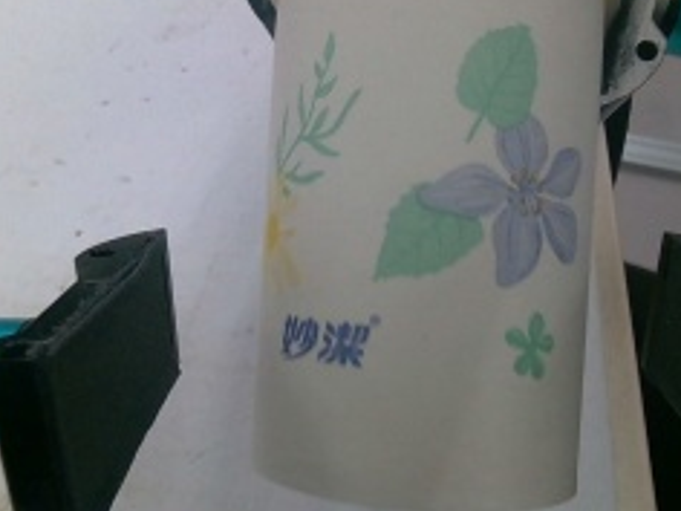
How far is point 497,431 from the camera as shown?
0.090 meters

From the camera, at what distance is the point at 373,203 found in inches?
3.57

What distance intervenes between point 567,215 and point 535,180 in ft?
0.036

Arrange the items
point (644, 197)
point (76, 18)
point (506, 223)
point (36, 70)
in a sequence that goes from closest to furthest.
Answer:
point (506, 223)
point (36, 70)
point (76, 18)
point (644, 197)

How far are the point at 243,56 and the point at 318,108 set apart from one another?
0.811 ft

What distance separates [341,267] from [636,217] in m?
1.058

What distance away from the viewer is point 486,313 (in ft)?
0.293

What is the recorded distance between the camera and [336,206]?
0.303 feet

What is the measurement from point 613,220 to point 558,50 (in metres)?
0.175

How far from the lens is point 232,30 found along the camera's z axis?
34.0 centimetres

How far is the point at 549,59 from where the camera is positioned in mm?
93

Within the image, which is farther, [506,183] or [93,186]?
[93,186]

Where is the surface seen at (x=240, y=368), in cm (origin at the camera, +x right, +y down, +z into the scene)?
(-3.3, 3.8, 20.9)

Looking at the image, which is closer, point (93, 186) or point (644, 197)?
point (93, 186)

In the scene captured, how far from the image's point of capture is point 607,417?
198 mm

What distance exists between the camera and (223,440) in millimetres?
193

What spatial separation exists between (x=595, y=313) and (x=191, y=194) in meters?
0.164

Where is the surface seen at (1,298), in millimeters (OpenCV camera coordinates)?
(-122, 16, 227)

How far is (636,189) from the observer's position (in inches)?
42.15

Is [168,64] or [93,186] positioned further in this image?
[168,64]

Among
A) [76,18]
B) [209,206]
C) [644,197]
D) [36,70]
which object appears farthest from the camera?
[644,197]

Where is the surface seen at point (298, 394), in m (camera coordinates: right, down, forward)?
(-0.006, 0.021, 0.094)
